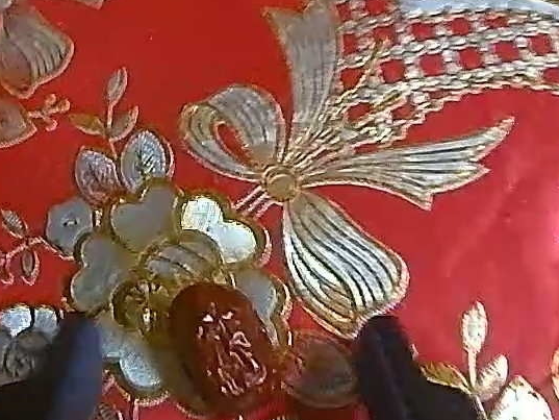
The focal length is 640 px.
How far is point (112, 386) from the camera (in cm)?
13.6
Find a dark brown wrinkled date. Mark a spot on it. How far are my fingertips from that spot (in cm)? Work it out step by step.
Where the fingertips would meet: pixel (229, 338), depth ~ 12.9 cm
Dark brown wrinkled date: pixel (221, 339), depth ~ 12.2 cm
Ahead = object depth - fingertip depth = 12.2 - 12.9 = -0.7 cm
Right of the fingertips ~ -0.2 cm
Down from the fingertips ~ -0.2 cm
Distance = sqrt(ahead**2 + right**2 + down**2) = sqrt((-0.7)**2 + (-0.2)**2 + (-0.2)**2) = 0.8 cm
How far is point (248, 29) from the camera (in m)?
0.167
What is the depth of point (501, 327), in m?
0.126
